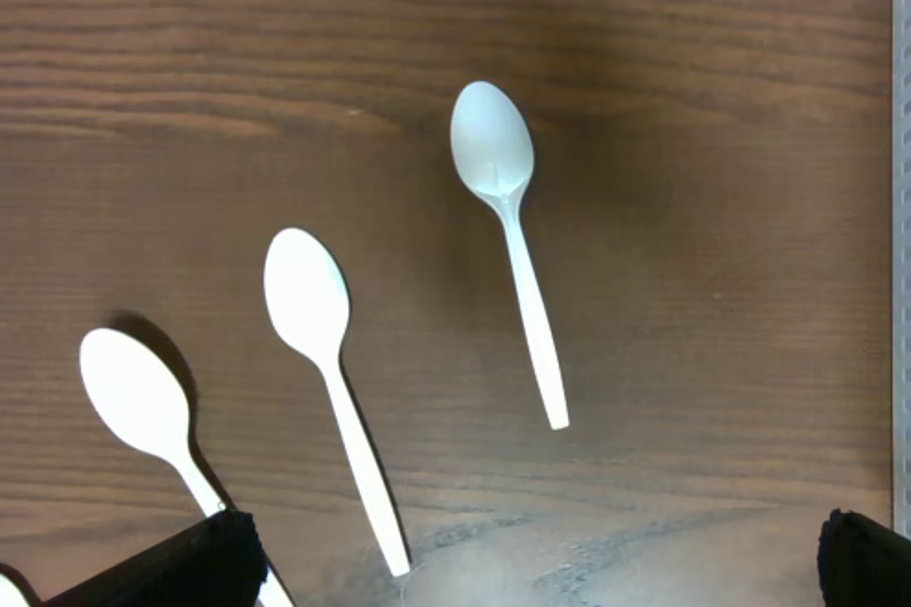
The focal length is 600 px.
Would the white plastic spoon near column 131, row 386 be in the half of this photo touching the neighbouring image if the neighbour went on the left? yes
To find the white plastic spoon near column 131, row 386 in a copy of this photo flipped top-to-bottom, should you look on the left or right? left
